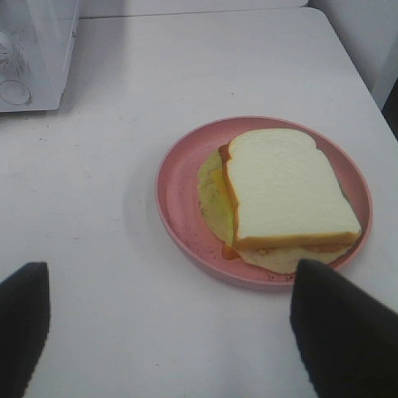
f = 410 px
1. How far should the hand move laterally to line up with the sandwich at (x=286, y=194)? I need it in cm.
Right 11.0 centimeters
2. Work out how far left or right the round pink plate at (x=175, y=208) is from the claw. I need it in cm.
Right 1.2 centimeters
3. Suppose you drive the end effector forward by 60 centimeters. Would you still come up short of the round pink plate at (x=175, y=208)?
No
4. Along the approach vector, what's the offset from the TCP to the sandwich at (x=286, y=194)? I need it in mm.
Approximately 242 millimeters
